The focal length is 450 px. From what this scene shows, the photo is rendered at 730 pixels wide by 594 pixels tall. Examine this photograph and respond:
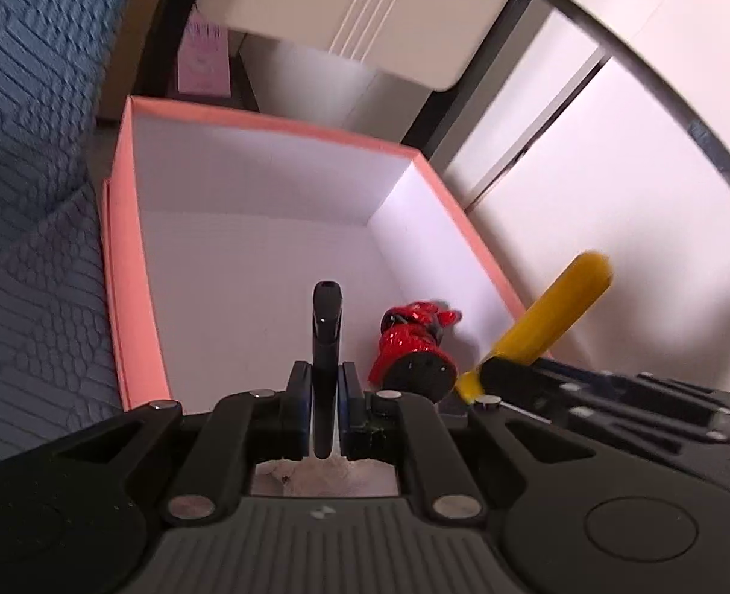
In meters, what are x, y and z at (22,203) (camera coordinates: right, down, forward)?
(-0.288, -0.076, 0.294)

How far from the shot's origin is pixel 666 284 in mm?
386

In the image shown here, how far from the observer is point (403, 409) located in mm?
98

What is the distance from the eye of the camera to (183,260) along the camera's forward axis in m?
0.358

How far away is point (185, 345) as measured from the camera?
0.318 metres

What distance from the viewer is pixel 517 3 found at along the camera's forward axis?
14.32 inches

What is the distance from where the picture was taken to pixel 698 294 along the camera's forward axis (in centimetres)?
35.8

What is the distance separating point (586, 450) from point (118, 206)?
300 mm

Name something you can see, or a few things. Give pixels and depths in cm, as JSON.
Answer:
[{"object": "open pink box", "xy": [133, 274], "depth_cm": 22.3}]

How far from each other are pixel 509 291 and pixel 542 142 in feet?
0.669

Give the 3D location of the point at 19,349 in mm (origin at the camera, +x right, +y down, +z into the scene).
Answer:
(-239, 42, 246)

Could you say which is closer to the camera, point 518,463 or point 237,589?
point 237,589

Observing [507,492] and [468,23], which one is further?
[468,23]

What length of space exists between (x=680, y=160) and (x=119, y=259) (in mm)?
501

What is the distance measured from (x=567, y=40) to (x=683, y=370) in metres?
0.383

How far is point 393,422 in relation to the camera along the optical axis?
3.95 inches

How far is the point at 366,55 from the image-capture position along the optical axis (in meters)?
0.373

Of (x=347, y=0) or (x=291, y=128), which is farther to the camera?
(x=291, y=128)
